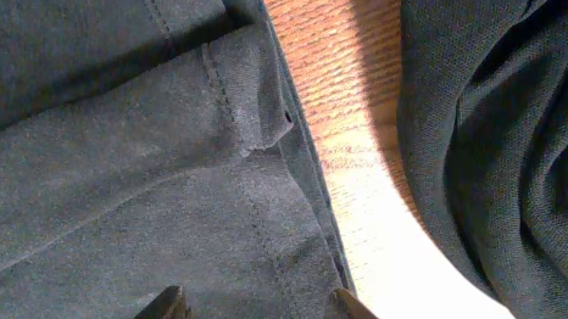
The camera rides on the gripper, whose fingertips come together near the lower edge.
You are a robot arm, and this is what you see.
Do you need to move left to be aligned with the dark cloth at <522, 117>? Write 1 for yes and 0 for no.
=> 0
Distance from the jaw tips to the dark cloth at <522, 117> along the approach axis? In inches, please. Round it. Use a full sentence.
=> Along the tool axis, the dark cloth at <522, 117> sits beyond the tool tip by 2 in.
